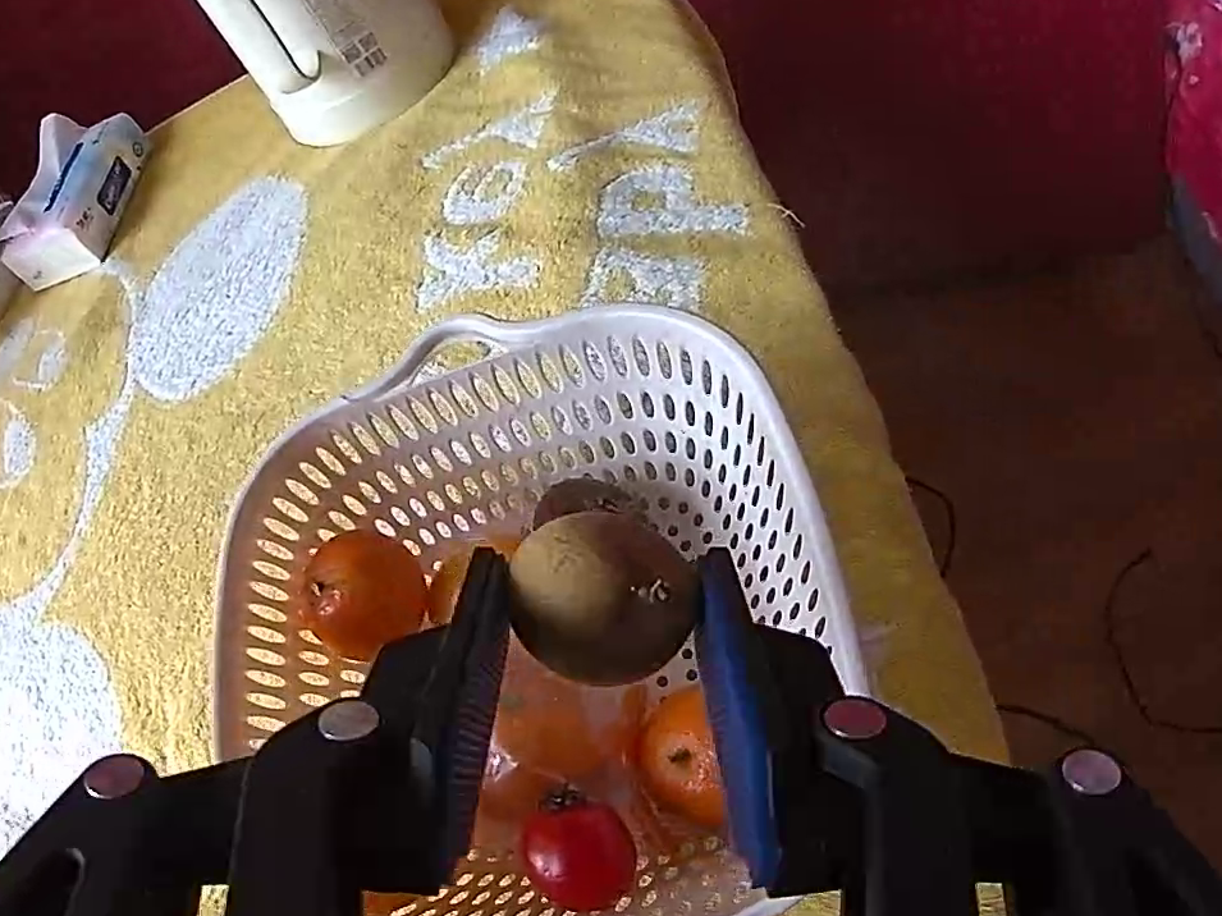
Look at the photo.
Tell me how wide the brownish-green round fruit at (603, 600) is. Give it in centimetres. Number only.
2.9
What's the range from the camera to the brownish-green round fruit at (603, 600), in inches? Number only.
4.3
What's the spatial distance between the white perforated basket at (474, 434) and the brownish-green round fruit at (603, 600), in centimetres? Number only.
13.8
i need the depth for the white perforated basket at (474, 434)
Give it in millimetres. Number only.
242
